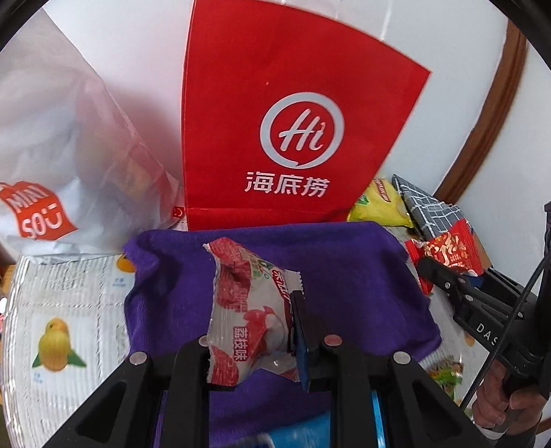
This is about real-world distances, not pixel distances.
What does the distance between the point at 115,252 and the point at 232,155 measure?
7.06 inches

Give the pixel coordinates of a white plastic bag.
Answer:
(49,160)

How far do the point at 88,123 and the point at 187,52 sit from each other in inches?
3.74

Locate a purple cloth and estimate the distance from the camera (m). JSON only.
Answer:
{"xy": [347, 279], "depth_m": 0.285}

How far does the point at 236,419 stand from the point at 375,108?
1.025ft

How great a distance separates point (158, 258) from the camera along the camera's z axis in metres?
0.20

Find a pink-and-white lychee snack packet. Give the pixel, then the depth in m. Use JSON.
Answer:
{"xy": [248, 312], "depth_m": 0.076}

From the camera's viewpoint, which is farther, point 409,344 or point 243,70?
point 409,344

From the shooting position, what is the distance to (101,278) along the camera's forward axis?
204 mm

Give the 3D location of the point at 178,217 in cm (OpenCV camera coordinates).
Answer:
(-13.1, -1.0, 28.8)

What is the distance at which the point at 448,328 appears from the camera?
0.26 meters

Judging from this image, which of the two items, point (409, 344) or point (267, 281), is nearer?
point (267, 281)

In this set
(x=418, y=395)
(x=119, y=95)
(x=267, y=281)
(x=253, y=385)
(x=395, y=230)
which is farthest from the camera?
(x=395, y=230)

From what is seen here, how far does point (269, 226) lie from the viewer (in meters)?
0.27

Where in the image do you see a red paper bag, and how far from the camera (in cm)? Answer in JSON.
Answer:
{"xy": [295, 122], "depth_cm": 19.6}

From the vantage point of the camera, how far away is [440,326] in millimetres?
263

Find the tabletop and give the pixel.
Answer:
(68, 297)

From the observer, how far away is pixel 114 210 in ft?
0.59

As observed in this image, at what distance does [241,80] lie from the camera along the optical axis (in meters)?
0.15

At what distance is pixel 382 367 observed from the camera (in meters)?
0.06

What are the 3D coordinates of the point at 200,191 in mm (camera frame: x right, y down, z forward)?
(-80, -35, 232)
